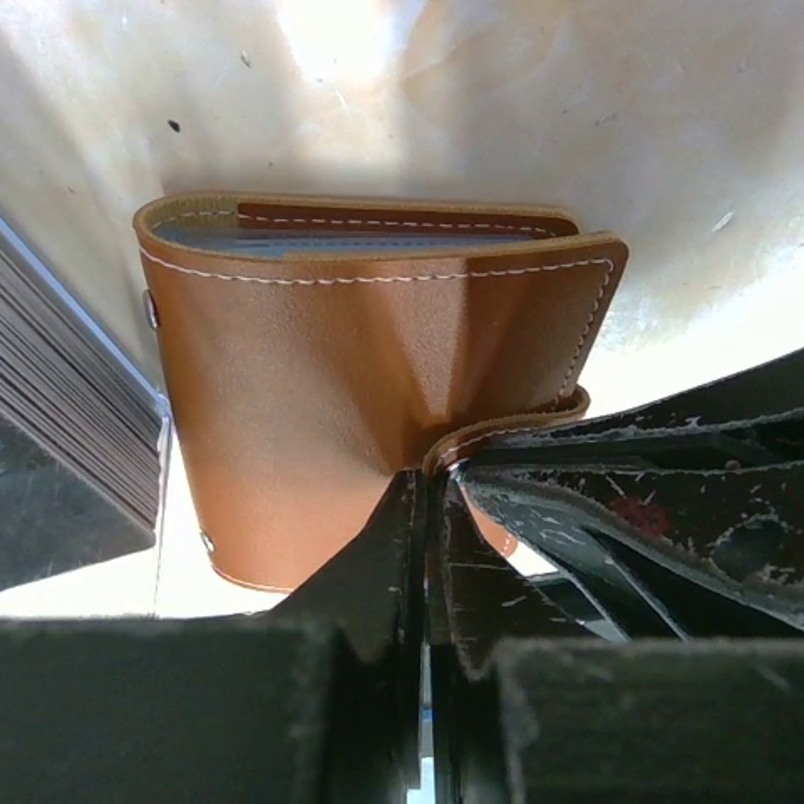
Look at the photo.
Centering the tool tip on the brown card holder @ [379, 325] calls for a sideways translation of 0.7 centimetres to the left.
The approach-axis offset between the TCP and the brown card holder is 0.6 centimetres.
